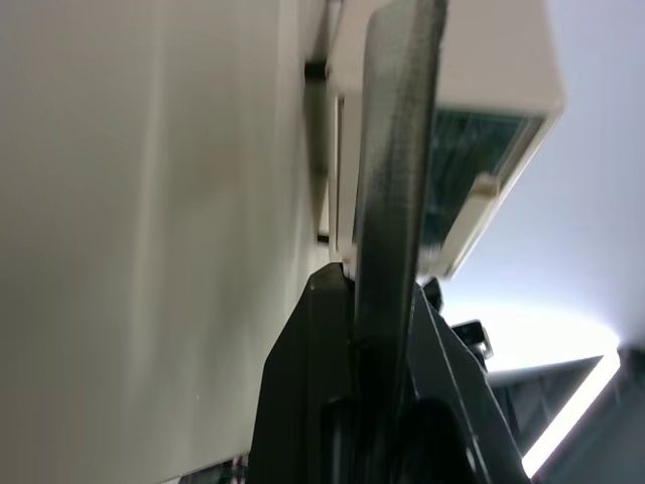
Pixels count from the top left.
**Question:** depth from camera for pixel x=395, y=466
**Answer:** Maybe 6.4 cm.

**Question:** Would you say pixel x=304, y=299 lies more than 5.6 cm from where the camera is? Write 1 for yes and 0 for no.
**Answer:** 1

**Question:** Work out how far pixel x=287, y=344 is from the camera's viewpoint.
**Answer:** It's roughly 6.7 cm from the lens.

**Question:** Along the viewing direction, how far away is pixel x=426, y=347?
**Answer:** The camera is 6.6 cm from pixel x=426, y=347.

